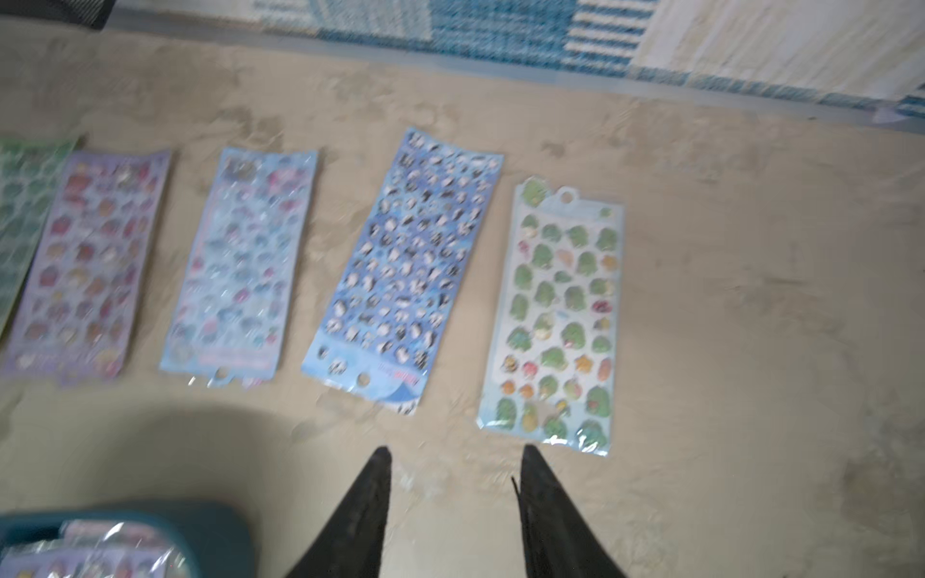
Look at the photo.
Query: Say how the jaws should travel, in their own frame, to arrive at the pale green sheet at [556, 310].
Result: right by 3.1 in, down by 1.9 in and forward by 6.6 in
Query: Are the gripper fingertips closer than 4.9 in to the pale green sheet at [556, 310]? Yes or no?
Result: no
